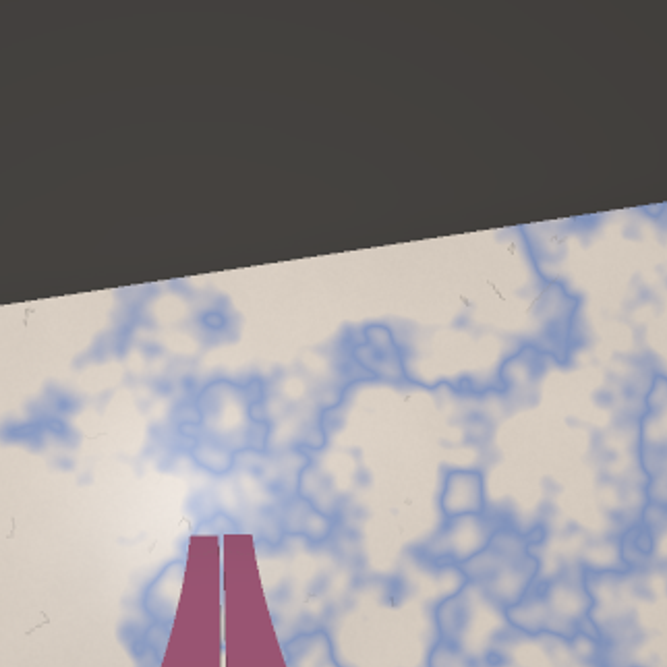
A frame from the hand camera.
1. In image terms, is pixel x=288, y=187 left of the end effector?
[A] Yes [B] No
B
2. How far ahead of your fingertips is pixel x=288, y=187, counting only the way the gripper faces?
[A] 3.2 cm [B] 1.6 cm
A
